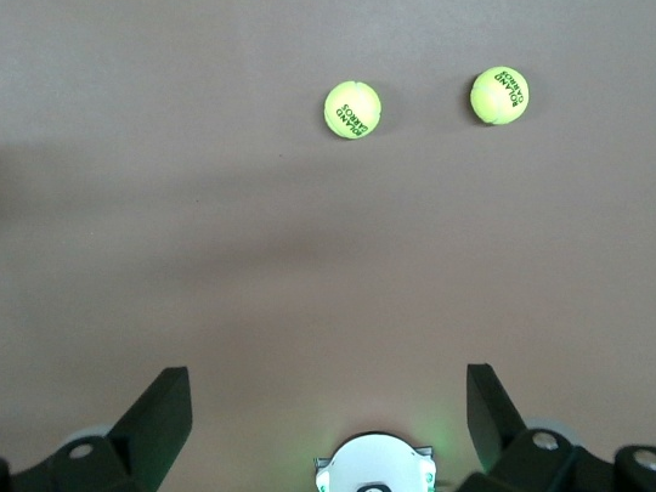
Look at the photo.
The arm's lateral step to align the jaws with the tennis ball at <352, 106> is 0.7 cm right.
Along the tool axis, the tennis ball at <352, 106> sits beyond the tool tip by 39.7 cm.
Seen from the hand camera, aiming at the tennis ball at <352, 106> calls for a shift up.
